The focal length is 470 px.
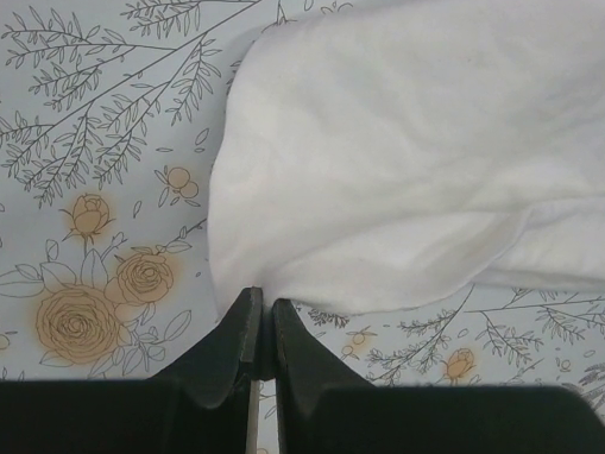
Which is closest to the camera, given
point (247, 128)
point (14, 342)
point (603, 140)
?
point (247, 128)

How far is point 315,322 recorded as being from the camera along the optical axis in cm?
25.0

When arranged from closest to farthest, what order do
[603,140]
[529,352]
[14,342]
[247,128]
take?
[247,128]
[14,342]
[603,140]
[529,352]

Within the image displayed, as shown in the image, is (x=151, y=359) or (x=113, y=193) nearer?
(x=113, y=193)

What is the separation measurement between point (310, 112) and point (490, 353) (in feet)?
0.601

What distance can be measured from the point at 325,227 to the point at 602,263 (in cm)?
15.2

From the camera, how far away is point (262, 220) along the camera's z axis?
0.639ft

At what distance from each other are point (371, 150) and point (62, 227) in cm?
14.6

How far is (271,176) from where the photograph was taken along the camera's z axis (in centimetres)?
19.9

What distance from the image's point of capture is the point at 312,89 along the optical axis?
0.649 feet

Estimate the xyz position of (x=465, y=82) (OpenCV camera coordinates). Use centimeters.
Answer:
(6.9, -6.2, 20.6)

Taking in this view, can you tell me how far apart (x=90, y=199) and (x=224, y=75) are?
83 millimetres

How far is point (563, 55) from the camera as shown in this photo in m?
0.208

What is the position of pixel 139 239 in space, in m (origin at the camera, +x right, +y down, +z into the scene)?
(-0.078, 0.006, 0.218)

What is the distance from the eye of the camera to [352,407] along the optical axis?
0.039 metres

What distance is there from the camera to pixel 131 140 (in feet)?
0.675

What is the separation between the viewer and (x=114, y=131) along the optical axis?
0.203 m

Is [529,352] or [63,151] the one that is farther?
[529,352]

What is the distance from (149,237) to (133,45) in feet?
0.279

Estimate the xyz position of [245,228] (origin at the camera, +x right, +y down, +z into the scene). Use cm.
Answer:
(-2.3, 0.1, 19.0)

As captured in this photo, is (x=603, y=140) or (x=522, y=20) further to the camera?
(x=603, y=140)

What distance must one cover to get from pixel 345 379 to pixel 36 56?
0.619ft

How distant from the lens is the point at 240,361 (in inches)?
3.48
